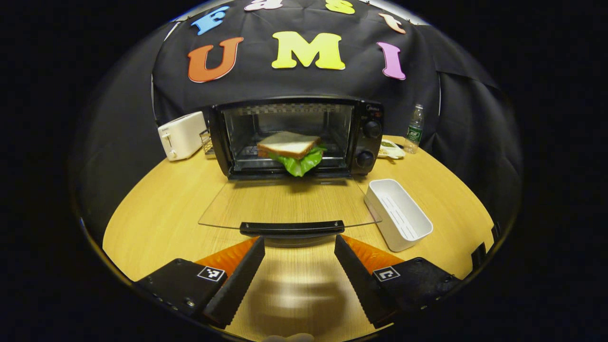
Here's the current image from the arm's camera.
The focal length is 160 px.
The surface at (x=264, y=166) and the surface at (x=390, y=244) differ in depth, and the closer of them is the surface at (x=390, y=244).
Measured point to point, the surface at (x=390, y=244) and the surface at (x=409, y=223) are 0.070 m apart.
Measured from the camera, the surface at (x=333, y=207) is 0.277 m away.
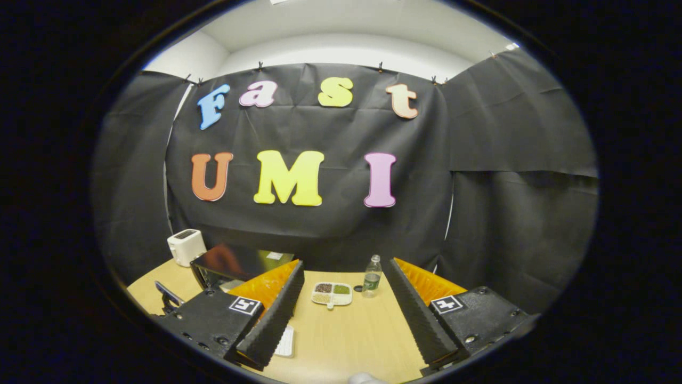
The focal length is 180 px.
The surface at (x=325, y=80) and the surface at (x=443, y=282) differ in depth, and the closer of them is the surface at (x=443, y=282).
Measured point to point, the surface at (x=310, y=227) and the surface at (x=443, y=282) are 0.742 m apart.
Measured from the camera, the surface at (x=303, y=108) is 0.766 m away.
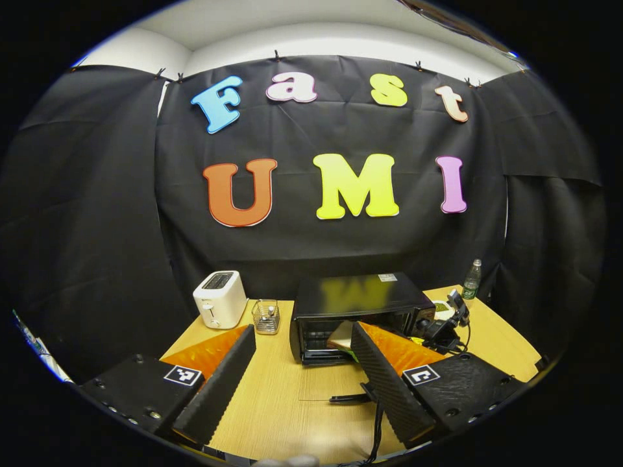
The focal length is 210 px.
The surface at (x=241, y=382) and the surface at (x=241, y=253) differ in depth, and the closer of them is the surface at (x=241, y=382).
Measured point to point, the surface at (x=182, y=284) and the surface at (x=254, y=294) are 0.382 m apart.
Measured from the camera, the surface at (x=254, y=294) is 0.857 m away.
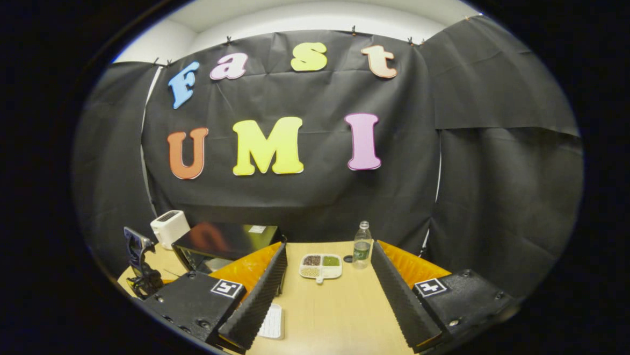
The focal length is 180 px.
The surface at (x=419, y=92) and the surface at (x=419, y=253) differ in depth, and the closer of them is the surface at (x=419, y=92).
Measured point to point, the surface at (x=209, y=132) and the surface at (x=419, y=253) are 1.423 m apart.
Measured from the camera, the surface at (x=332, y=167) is 0.754 m away.
